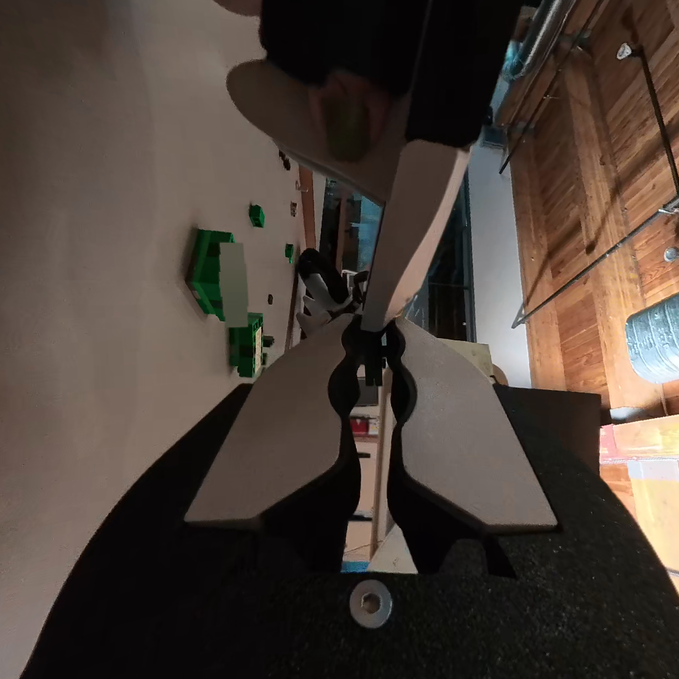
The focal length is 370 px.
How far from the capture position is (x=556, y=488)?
0.064m

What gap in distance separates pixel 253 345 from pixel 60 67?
180mm

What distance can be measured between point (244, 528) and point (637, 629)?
6.0 cm

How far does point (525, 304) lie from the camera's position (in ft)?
14.441

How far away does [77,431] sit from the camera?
4.64 inches

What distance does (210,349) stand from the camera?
0.227 m

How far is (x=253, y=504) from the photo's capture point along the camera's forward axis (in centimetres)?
6.6

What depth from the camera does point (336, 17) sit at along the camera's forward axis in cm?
8.1

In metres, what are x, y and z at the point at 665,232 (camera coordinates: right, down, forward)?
(2.768, -0.907, 2.897)

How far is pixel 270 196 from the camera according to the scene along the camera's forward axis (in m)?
0.365

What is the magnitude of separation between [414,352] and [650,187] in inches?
168.67

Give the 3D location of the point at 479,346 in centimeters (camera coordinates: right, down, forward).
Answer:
(24.0, 1.2, 60.6)

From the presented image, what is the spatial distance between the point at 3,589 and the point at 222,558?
0.252 ft

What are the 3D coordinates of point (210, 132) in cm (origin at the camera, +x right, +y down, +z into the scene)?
(-6.7, -10.9, 20.5)

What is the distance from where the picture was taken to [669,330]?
6.181 ft

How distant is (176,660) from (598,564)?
0.061m

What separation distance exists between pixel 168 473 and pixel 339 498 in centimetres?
3.3

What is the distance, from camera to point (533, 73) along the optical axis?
4.487m
